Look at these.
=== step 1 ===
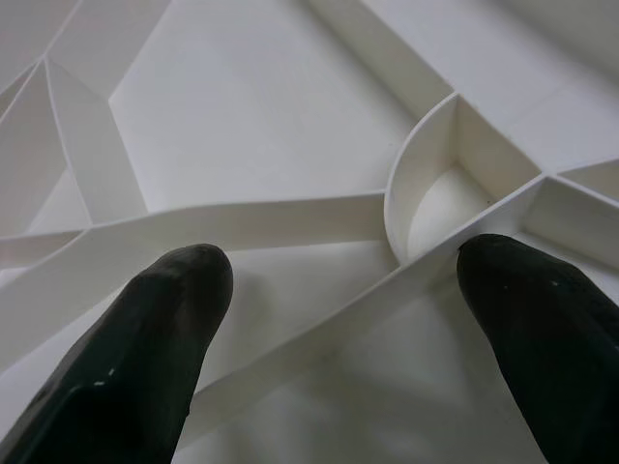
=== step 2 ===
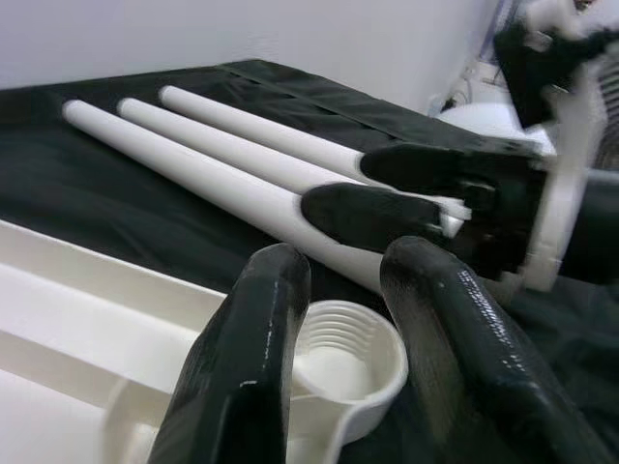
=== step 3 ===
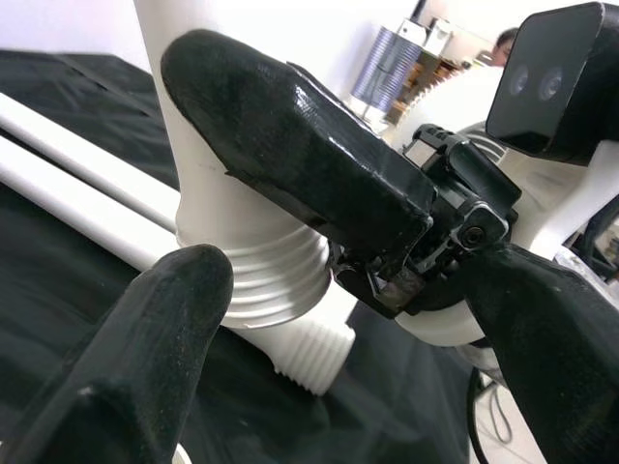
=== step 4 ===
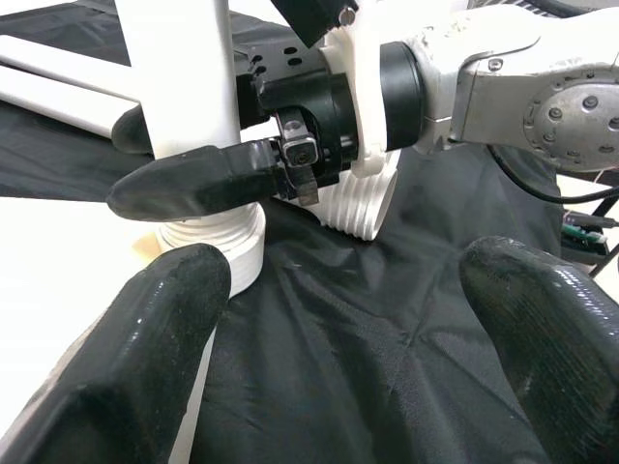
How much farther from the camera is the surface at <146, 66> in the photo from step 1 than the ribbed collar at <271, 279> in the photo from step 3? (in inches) 2.8 inches
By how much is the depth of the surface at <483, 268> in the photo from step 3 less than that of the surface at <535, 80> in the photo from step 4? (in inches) 2.6 inches
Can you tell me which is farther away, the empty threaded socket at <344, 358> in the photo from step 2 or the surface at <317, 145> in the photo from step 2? The surface at <317, 145> in the photo from step 2
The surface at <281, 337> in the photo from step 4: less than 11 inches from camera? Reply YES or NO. YES
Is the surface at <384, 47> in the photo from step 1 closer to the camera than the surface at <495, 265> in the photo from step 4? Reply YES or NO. NO
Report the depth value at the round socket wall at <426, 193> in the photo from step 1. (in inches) ~4.6 inches
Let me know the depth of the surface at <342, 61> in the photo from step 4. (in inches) ~6.0 inches
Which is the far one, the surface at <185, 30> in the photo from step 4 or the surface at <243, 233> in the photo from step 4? The surface at <243, 233> in the photo from step 4
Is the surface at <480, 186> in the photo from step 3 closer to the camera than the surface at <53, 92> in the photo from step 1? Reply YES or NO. YES
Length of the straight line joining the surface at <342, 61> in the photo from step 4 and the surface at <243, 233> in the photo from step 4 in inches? ~4.1 inches
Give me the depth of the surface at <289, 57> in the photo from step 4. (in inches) ~6.2 inches
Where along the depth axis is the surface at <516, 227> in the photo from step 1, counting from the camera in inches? ~3.9 inches
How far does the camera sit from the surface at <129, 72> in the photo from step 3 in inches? ~23.6 inches
